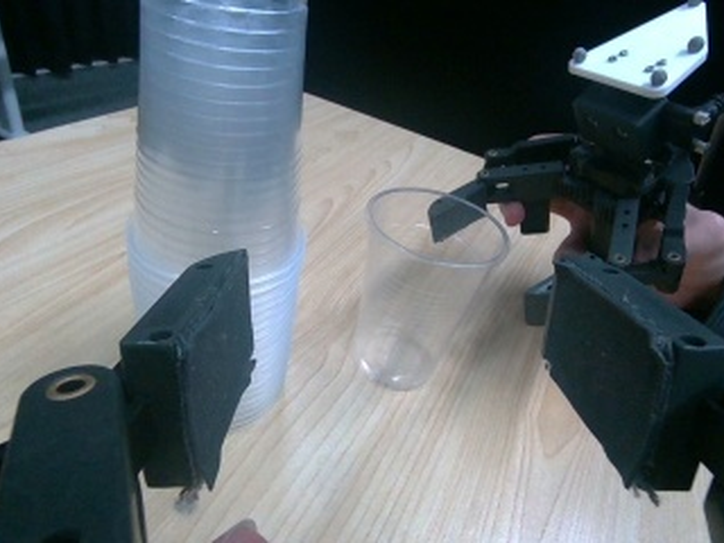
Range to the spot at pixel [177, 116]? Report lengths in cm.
15.2 cm.

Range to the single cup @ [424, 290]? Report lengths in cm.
23.1 cm.

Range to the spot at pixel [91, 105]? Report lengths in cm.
188.7 cm.

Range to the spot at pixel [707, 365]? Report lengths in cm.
6.9 cm.

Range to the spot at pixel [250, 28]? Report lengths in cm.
13.9 cm.

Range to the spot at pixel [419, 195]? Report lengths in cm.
26.7 cm.

